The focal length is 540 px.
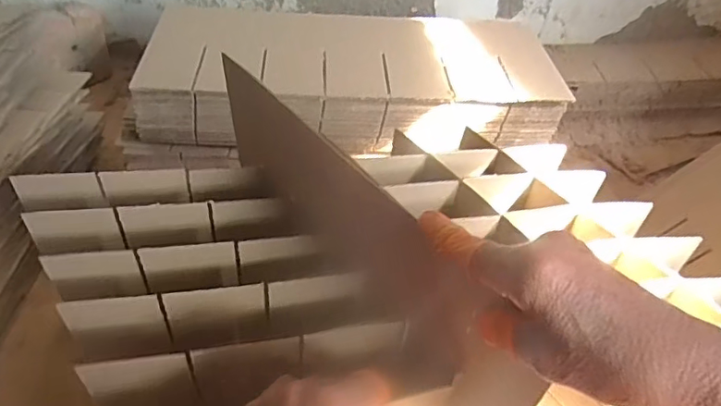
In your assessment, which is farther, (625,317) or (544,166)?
(544,166)

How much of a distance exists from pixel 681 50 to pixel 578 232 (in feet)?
2.261

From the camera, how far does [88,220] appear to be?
0.442 meters

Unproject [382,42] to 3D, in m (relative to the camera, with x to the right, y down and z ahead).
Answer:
(0.029, -0.213, 0.714)

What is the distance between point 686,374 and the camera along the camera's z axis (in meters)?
0.216

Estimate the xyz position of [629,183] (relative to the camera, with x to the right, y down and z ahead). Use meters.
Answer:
(0.419, -0.031, 0.853)

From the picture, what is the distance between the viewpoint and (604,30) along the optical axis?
975 millimetres

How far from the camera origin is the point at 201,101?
2.051ft

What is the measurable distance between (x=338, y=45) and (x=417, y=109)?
145mm

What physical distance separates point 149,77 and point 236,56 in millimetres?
107

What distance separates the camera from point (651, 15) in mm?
962

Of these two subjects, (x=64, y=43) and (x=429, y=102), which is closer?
(x=429, y=102)

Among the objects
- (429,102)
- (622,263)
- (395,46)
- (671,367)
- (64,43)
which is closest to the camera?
(671,367)

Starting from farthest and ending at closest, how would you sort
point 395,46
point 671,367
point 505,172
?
point 395,46 > point 505,172 > point 671,367

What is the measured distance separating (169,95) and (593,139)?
67.7 centimetres

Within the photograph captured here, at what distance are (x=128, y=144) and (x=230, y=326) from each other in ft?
1.202

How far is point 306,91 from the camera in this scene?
61.8 centimetres

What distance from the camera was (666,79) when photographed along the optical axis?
3.026 feet

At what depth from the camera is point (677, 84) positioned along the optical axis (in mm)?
922

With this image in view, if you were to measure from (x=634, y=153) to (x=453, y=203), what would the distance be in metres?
0.521

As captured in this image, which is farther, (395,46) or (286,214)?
(395,46)

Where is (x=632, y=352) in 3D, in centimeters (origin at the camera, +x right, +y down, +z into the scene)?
(11.1, 6.1, 22.4)

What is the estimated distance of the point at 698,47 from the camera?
38.30 inches
